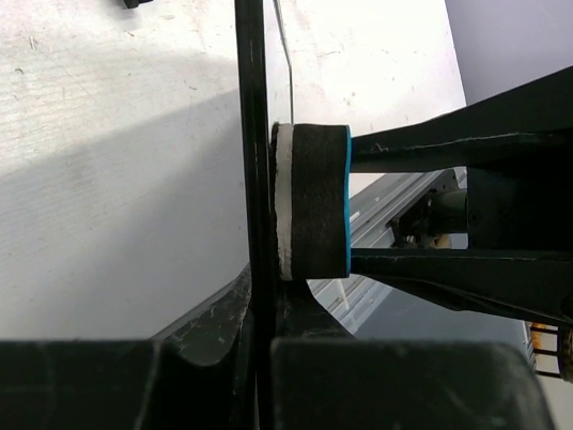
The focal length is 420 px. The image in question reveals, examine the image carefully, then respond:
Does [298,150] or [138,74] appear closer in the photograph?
[298,150]

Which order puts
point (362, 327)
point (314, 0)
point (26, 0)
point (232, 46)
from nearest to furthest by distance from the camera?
point (26, 0) → point (232, 46) → point (314, 0) → point (362, 327)

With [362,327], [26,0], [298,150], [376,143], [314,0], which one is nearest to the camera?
[298,150]

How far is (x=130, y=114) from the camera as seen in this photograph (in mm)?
294

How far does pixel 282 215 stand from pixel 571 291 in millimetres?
72

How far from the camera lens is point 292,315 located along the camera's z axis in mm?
95

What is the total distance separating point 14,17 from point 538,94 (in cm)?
27.7

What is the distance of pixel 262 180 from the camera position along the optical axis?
9.3cm

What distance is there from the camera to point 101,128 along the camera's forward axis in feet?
0.92

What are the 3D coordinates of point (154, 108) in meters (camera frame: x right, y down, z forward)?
(-0.096, -0.077, 0.308)

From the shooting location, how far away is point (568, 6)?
63.2cm

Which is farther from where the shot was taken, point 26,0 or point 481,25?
point 481,25

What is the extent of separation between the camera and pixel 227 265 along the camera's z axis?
13.70 inches

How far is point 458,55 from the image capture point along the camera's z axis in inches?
29.60

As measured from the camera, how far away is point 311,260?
10.2 cm

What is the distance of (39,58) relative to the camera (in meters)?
0.25

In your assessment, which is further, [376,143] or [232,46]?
[232,46]

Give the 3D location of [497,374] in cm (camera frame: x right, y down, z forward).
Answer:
(1.7, 1.3, 3.2)

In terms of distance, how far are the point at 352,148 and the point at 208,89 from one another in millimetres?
250

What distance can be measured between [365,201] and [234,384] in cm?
44.7

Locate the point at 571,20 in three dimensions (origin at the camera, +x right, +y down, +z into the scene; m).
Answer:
(0.435, -0.296, 0.636)

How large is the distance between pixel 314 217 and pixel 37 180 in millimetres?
217
